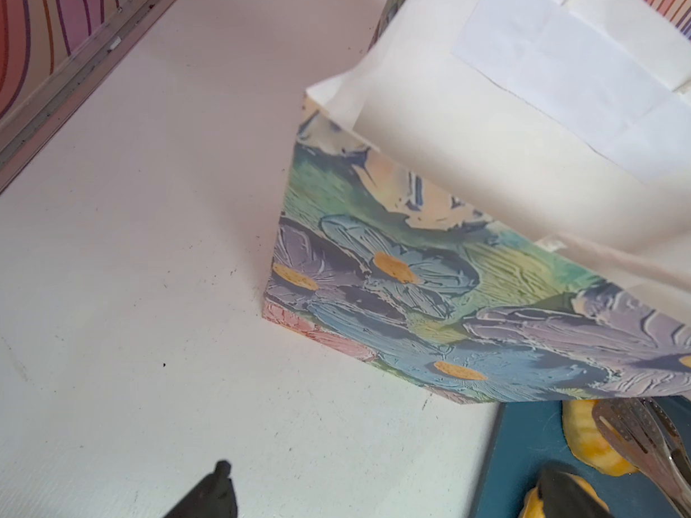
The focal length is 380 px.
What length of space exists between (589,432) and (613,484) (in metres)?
0.079

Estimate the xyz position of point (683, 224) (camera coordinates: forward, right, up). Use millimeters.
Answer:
(188, 184, 18)

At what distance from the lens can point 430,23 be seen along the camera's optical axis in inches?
7.11

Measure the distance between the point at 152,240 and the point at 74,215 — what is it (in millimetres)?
57

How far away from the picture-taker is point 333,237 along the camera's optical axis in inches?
5.56

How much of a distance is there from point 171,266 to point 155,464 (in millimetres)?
143

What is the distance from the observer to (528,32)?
0.553 ft

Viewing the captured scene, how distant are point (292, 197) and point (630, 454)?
368 millimetres

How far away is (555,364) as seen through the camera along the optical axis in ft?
0.557

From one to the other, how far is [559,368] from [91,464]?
0.314 metres

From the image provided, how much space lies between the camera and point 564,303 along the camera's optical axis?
0.118 meters

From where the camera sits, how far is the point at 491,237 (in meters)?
0.102

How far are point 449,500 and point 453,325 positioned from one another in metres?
0.239

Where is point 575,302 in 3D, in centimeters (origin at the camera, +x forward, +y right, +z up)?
(11.6, 7.5, -1.3)

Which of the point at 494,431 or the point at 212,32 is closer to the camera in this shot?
the point at 494,431

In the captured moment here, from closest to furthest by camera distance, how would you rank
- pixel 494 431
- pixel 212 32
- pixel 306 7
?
pixel 494 431
pixel 212 32
pixel 306 7

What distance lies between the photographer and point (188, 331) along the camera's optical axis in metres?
0.318

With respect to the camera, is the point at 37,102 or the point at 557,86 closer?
the point at 557,86

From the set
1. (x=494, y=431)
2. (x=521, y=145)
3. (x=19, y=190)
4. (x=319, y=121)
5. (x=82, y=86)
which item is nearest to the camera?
(x=319, y=121)

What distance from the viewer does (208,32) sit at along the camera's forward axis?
403 mm

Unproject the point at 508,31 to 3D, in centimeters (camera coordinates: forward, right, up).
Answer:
(17.1, 7.5, 9.7)

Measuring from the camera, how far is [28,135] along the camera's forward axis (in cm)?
36.4
